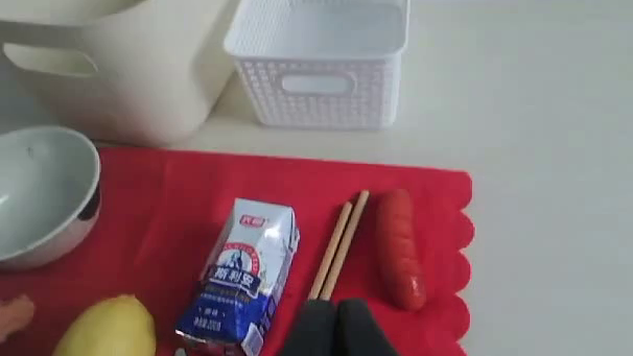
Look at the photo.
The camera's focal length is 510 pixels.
My fingers need to get to the lemon at (x=106, y=352). Left or right, up or down, forward or back, by how much each (m)? Round it. Just the number. Positive means right and up and forward.
[-0.13, -0.12, 0.15]
